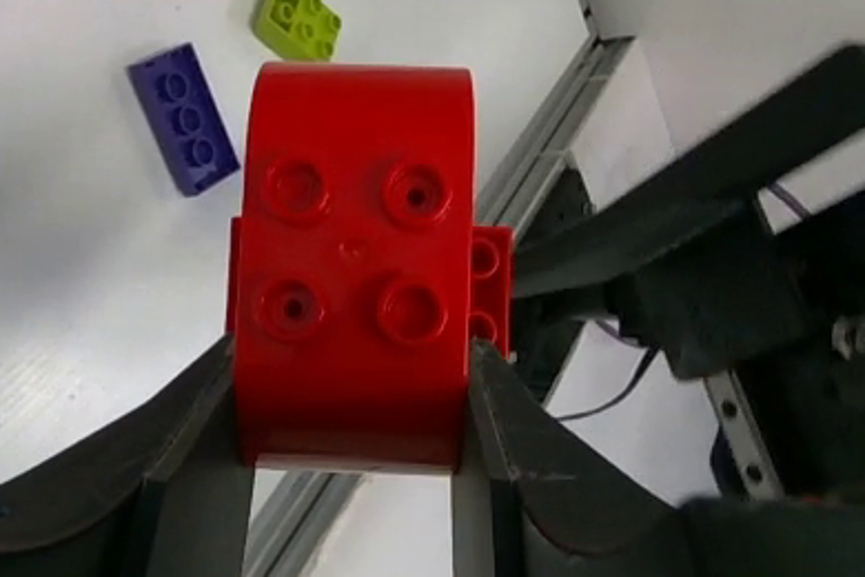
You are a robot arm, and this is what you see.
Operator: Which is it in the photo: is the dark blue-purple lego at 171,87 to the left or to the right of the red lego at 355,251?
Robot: Left
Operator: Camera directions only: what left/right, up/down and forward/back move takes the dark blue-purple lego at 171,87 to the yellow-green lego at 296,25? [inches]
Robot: Right 2.0 inches, then up 1.6 inches, then forward 1.9 inches
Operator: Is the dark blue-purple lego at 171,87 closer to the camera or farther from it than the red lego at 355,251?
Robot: Farther
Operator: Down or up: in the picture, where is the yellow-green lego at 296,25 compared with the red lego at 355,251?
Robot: Up
